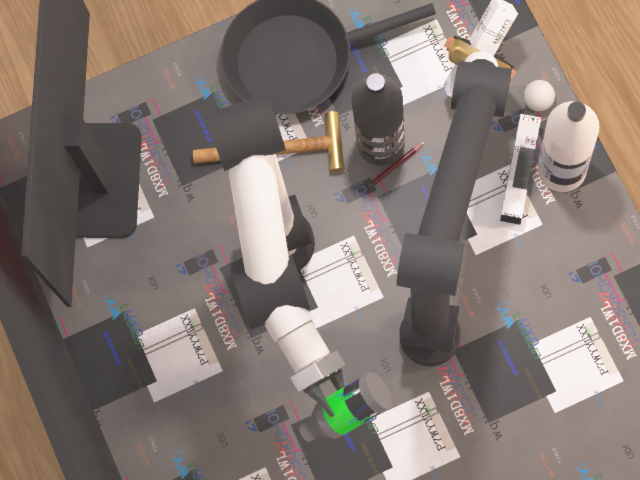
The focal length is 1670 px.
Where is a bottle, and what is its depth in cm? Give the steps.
Pixel: (348, 408)
Opposite edges: (301, 435), (386, 386)
Span in pixels = √((386 − 301)² + (435 − 386)²) = 98 px
Actual span ≈ 15.9 cm
Distance = focal length × actual span ÷ span in pixels = 1670 × 15.9 ÷ 98 = 270.9 cm
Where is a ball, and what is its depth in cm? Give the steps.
Pixel: (539, 95)
Opposite edges: (524, 95), (554, 95)
Span in pixels = 554 − 524 = 30 px
Actual span ≈ 5.4 cm
Distance = focal length × actual span ÷ span in pixels = 1670 × 5.4 ÷ 30 = 300.6 cm
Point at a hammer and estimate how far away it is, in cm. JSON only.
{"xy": [301, 145], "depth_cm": 305.8}
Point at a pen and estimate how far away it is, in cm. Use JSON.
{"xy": [393, 166], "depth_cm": 305.1}
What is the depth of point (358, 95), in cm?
283.0
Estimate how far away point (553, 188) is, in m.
3.021
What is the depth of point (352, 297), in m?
3.000
